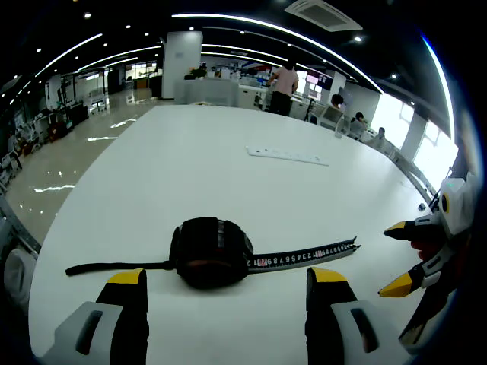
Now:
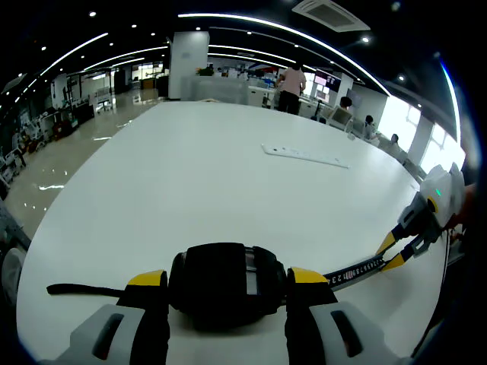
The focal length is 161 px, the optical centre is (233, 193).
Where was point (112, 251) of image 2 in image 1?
[125, 235]
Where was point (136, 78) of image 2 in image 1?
[129, 78]
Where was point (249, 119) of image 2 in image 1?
[239, 121]
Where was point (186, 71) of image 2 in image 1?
[179, 71]
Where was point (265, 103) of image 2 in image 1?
[257, 102]
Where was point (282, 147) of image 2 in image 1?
[265, 148]
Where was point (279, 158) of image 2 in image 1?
[264, 159]
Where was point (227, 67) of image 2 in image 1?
[220, 66]
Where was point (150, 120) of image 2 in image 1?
[147, 124]
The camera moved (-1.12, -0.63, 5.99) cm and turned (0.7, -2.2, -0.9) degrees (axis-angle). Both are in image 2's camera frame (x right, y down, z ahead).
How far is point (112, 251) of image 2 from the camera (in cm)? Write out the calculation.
Match in image 1: (125, 235)
Lens distortion: too large to triangulate
Estimated depth ≈ 14.5 cm
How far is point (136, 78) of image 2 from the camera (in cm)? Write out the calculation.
Match in image 1: (129, 78)
Lens distortion: too large to triangulate
Estimated depth ≈ 386.9 cm
